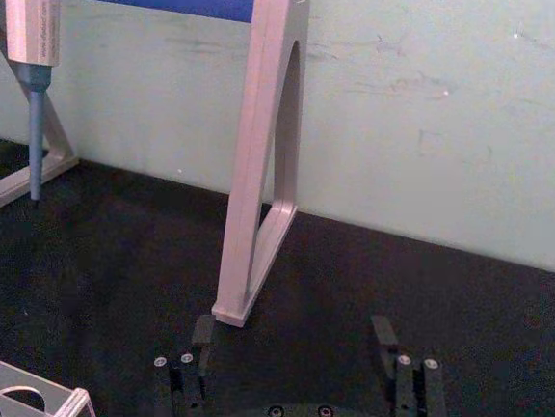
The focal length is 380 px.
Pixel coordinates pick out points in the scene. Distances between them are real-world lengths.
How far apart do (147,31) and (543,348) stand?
455mm

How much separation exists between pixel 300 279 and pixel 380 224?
5.12 inches

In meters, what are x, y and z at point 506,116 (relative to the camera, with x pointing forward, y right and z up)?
(0.332, 0.202, 0.081)

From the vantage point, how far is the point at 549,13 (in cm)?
28.9

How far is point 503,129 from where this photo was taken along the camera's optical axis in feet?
1.109

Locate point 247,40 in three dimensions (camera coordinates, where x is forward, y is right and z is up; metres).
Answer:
(0.357, -0.029, 0.159)

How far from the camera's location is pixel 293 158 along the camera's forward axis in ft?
1.157

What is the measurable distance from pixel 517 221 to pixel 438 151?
0.362 ft

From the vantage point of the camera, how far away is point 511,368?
28.4 cm

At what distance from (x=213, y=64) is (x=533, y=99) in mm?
292

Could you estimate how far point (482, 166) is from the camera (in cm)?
35.9

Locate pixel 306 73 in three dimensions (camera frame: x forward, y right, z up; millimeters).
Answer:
(356, 28, 127)

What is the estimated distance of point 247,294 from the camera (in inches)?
11.21

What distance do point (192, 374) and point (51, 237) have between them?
28.7 cm

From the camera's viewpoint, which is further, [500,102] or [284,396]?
[500,102]

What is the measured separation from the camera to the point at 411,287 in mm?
343

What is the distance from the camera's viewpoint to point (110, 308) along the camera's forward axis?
292 mm

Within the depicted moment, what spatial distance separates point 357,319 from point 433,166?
6.69 inches

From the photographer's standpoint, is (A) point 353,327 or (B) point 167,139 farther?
(B) point 167,139

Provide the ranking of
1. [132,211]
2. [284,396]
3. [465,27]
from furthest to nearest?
[132,211]
[465,27]
[284,396]

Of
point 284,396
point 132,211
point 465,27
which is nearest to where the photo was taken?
point 284,396

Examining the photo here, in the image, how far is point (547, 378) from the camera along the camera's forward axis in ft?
0.918

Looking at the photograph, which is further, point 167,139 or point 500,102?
point 167,139
